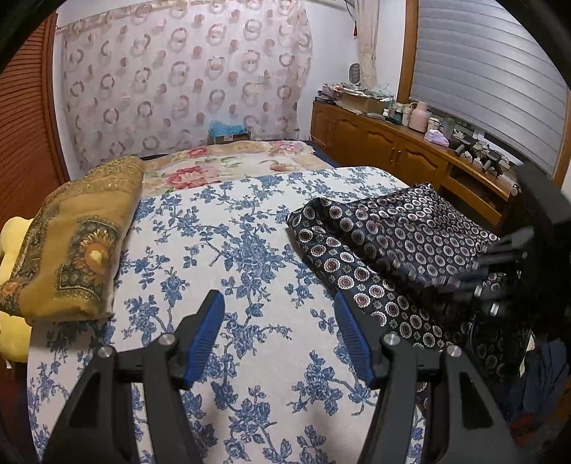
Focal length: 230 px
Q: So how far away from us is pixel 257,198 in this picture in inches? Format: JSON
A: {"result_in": 13.5}
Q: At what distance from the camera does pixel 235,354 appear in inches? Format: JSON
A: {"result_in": 6.3}
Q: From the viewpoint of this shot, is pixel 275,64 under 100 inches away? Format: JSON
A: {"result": true}
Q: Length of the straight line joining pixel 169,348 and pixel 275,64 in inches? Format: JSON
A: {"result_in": 83.8}
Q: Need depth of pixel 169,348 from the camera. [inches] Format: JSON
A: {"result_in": 2.6}
